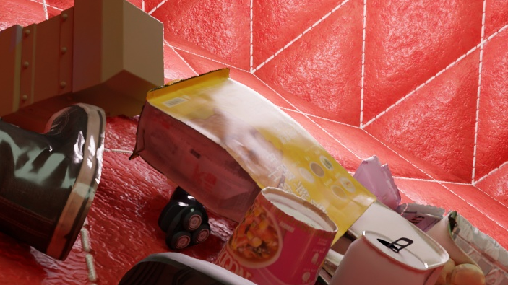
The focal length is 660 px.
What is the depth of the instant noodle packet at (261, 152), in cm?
67.6
